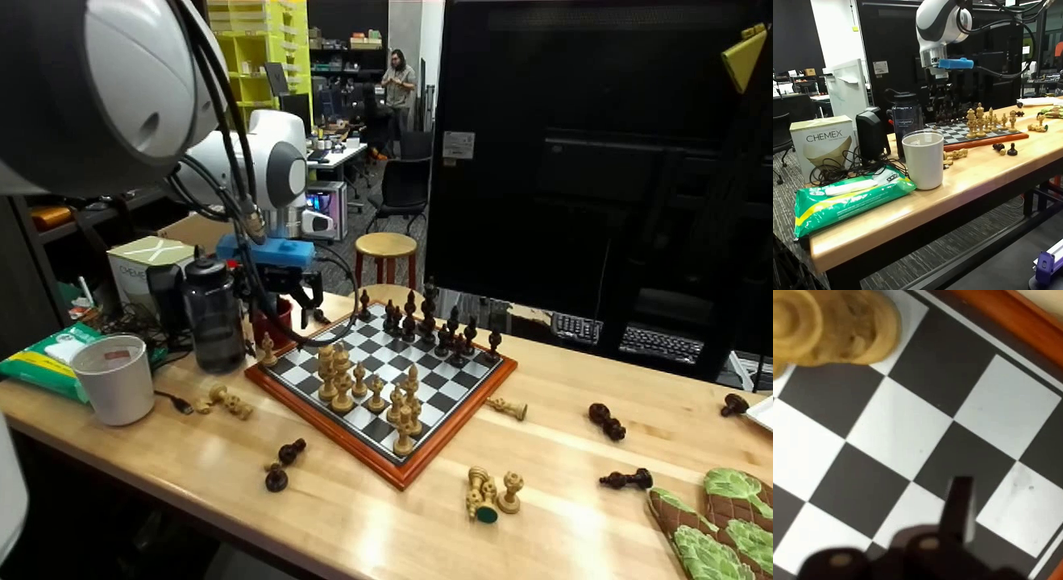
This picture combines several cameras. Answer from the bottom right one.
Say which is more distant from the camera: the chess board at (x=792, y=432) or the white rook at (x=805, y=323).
chess board
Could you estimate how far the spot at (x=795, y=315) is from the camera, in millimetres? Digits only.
146
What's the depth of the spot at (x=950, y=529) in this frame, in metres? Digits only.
0.123
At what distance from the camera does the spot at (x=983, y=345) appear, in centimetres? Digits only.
23.9
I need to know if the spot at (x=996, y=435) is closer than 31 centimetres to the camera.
yes
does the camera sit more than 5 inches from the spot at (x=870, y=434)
yes
